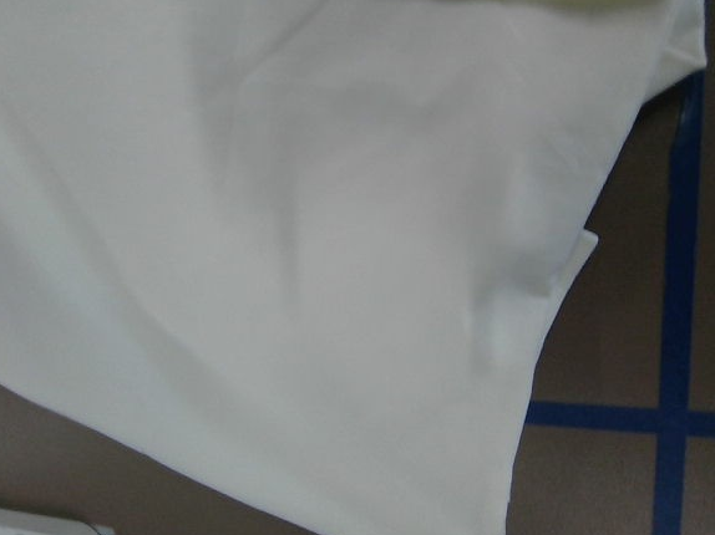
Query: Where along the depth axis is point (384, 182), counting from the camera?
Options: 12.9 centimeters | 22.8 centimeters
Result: 22.8 centimeters
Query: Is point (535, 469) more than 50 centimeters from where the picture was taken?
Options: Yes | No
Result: No
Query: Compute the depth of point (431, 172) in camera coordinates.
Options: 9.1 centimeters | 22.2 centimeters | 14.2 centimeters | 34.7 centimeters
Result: 22.2 centimeters
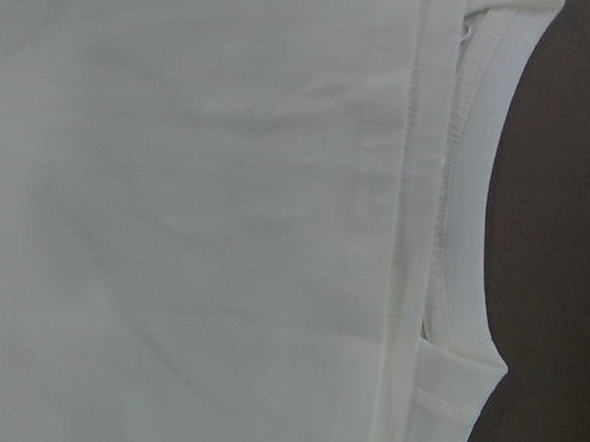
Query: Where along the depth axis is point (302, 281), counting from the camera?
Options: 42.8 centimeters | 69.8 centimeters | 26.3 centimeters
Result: 26.3 centimeters
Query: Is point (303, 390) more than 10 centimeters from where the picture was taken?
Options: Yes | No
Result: Yes
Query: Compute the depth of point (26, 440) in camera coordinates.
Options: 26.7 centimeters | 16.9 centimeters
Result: 26.7 centimeters
